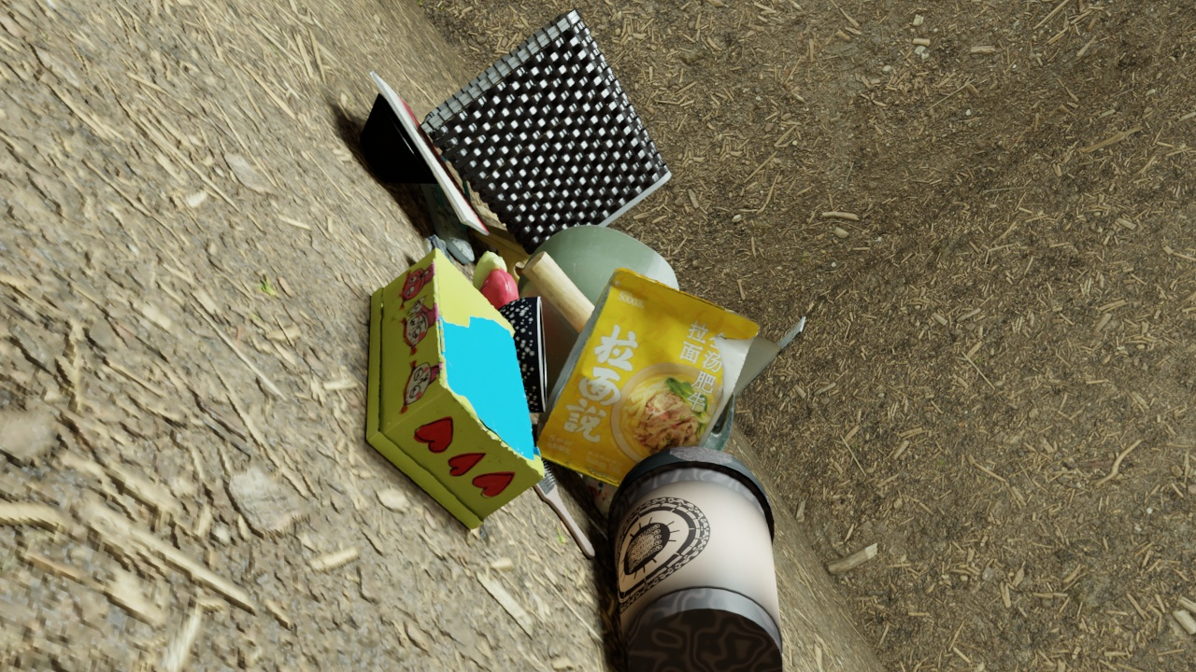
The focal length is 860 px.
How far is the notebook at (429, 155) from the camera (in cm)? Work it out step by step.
Opposite edges: (373, 71), (476, 230)
Physical span: about 23.8 cm
Span in pixels = sqrt((476 - 373)^2 + (230 - 71)^2) = 189 px
Depth = focal length * physical span / span in pixels = 860 * 23.8 / 189 = 108.3 cm
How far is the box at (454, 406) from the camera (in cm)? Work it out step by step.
Opposite edges: (454, 266), (454, 516)
Physical span: about 20.2 cm
Span in pixels = 516 - 266 = 250 px
Depth = focal length * physical span / span in pixels = 860 * 20.2 / 250 = 69.5 cm
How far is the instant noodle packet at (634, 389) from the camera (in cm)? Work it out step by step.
Opposite edges: (682, 292), (602, 481)
Physical span: about 21.4 cm
Span in pixels = sqrt((682 - 602)^2 + (481 - 292)^2) = 205 px
Depth = focal length * physical span / span in pixels = 860 * 21.4 / 205 = 89.8 cm
